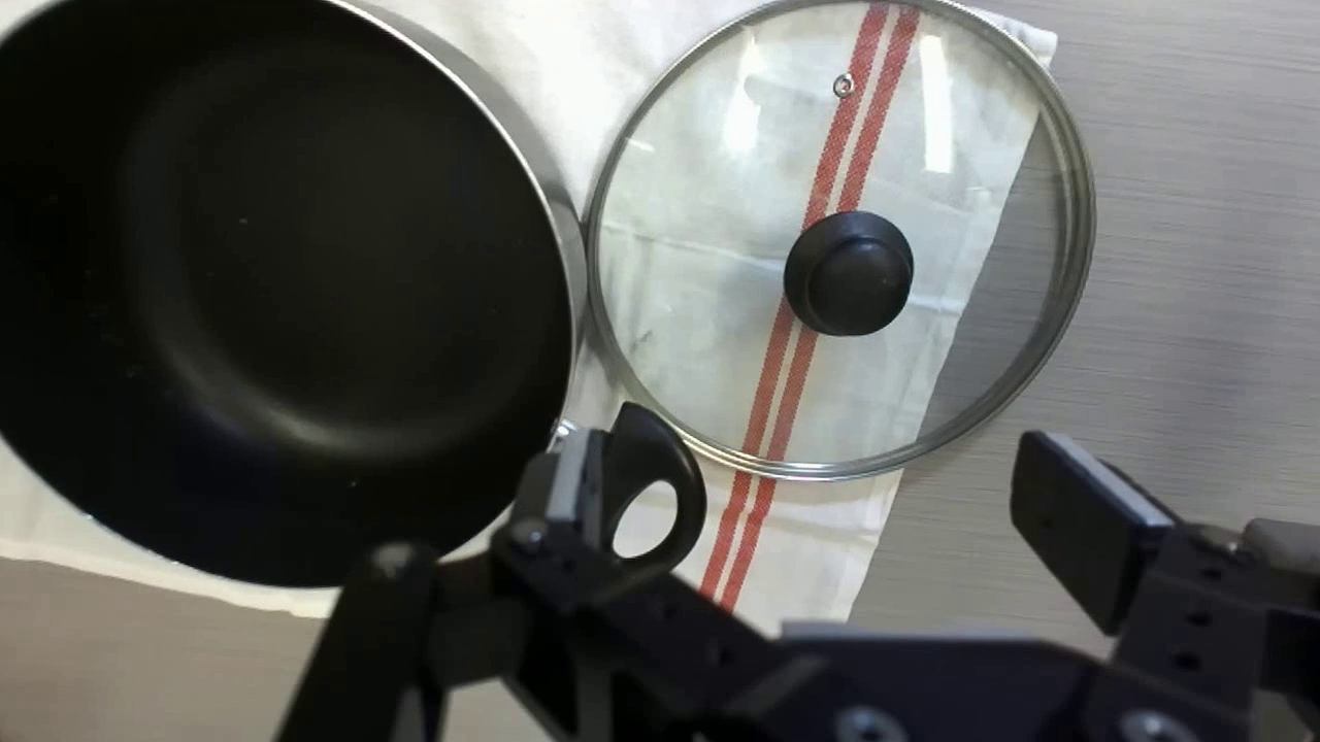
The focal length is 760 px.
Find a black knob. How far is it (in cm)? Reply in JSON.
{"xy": [850, 259], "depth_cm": 32.7}
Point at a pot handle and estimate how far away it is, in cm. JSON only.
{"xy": [644, 457], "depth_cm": 30.5}
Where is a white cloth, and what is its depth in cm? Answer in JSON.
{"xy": [574, 53], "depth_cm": 34.9}
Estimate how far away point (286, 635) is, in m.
0.48
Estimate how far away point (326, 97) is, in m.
0.36
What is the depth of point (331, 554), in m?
0.35
